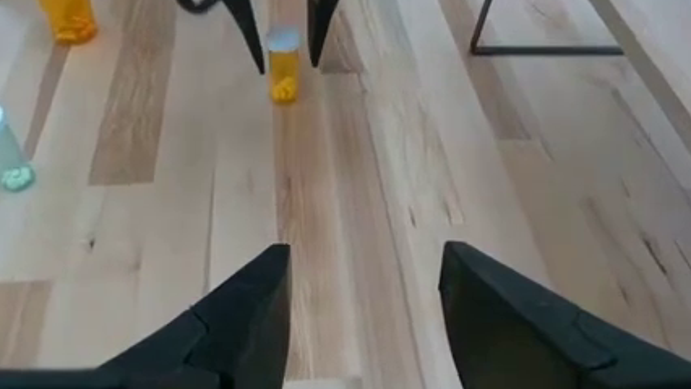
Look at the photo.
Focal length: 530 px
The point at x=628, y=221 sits 0.386 metres from the camera.
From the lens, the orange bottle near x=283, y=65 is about 0.400 metres away.
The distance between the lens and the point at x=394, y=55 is 0.480 metres.
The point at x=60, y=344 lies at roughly 0.292 metres from the camera.
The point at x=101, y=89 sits 0.421 metres from the camera.
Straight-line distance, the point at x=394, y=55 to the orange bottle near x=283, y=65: 0.125 metres.
